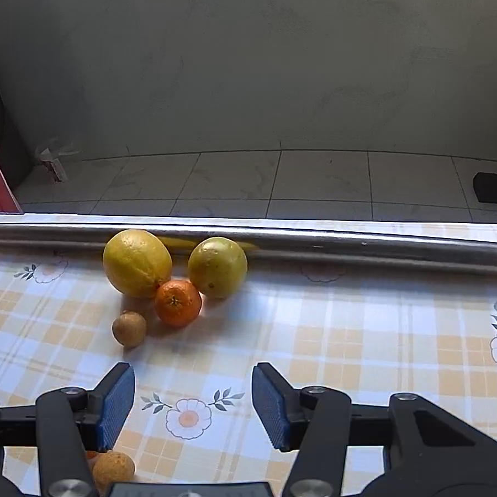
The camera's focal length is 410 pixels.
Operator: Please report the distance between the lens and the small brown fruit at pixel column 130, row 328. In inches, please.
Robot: It's about 12.0 in away.
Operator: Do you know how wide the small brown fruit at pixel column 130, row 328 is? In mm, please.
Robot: Approximately 26 mm.
